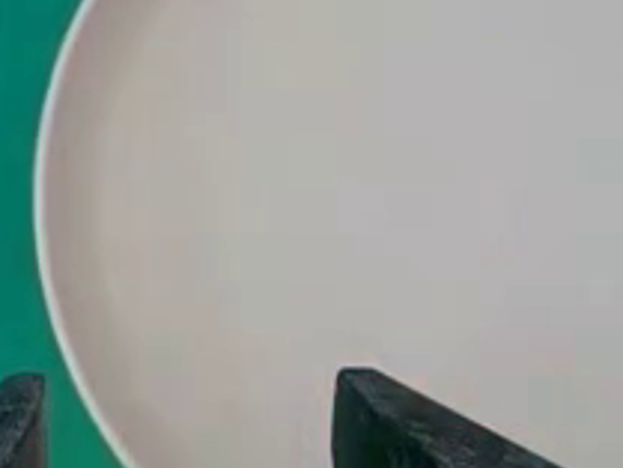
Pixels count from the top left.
Q: I'd like to know the distance between the cream plate at (546, 156) and point (55, 40). Measure in mm. Reply in plain English.
A: Point (55, 40) lies at a distance from the cream plate at (546, 156) of about 126 mm.
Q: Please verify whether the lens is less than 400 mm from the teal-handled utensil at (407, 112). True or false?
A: I don't see the teal-handled utensil anywhere in the frame.
Q: dist point (344, 150) to point (591, 314) in mm? Reply in plain English.
A: The distance separating point (344, 150) and point (591, 314) is roughly 64 mm.
Q: Are the camera and point (147, 406) more than 300 mm apart? True or false?
A: False
